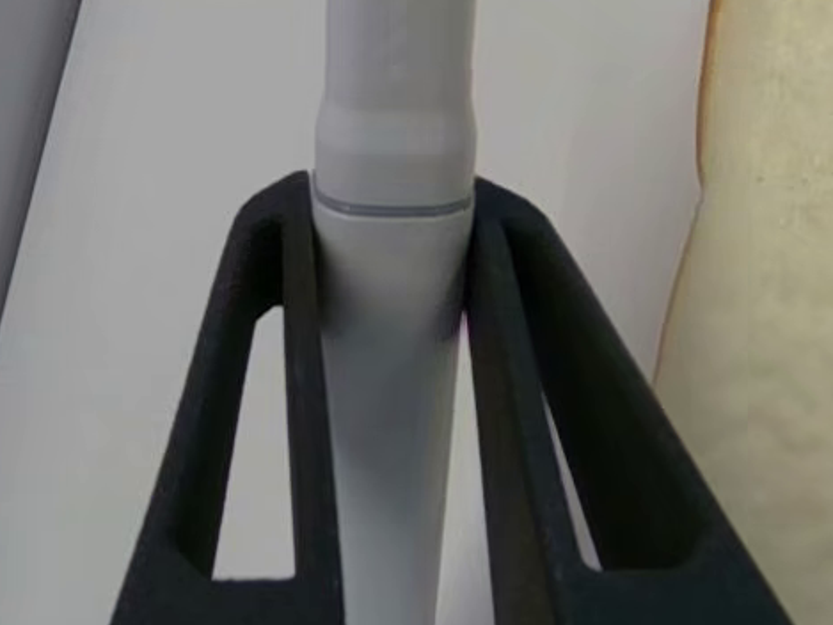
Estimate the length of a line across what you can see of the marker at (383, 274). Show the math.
Real size ≈ 1.4 cm
Edges: (323, 271), (463, 278)
Size in the image = √((463 - 323)² + (278 - 271)²) = 140 px
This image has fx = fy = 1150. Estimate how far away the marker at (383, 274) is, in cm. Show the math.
Depth = focal length · real size / size in the image = 1150 · 1.4 / 140 = 11.5 cm
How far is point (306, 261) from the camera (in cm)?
11.5
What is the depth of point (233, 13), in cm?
26.5
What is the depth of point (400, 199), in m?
0.111
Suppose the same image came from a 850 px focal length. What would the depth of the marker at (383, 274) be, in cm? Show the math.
Depth = focal length · real size / size in the image = 850 · 1.4 / 140 = 8.5 cm
